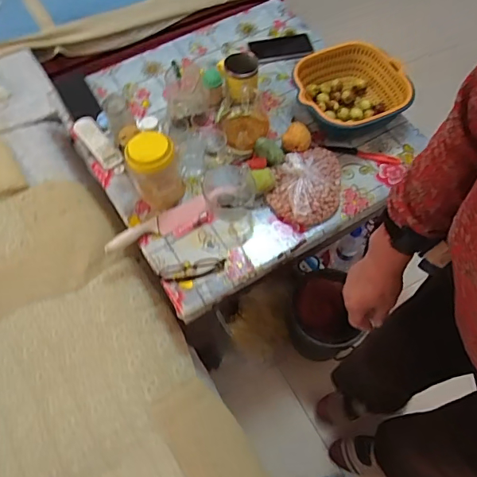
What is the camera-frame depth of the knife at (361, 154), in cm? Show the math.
Opposite edges: (319, 145), (401, 163)
True size parallel to the image plane ≈ 19.1 cm
Size in pixels = sqrt((401 - 319)^2 + (163 - 145)^2) = 84 px
Focal length ≈ 450 px
Depth = focal length * true size / size in pixels = 450 * 19.1 / 84 = 102.3 cm
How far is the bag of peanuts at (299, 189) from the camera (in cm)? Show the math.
Opposite edges: (305, 151), (304, 230)
True size parallel to the image plane ≈ 16.8 cm
Size in pixels = sqrt((305 - 304)^2 + (230 - 151)^2) = 79 px
Depth = focal length * true size / size in pixels = 450 * 16.8 / 79 = 95.7 cm
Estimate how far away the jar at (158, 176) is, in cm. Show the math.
Opposite edges: (142, 131), (165, 210)
True size parallel to the image plane ≈ 16.5 cm
Size in pixels = sqrt((165 - 142)^2 + (210 - 131)^2) = 82 px
Depth = focal length * true size / size in pixels = 450 * 16.5 / 82 = 90.5 cm
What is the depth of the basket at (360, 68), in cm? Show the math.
Opposite edges: (295, 85), (413, 85)
True size parallel to the image plane ≈ 27.4 cm
Size in pixels = 413 - 295 = 118 px
Depth = focal length * true size / size in pixels = 450 * 27.4 / 118 = 104.5 cm
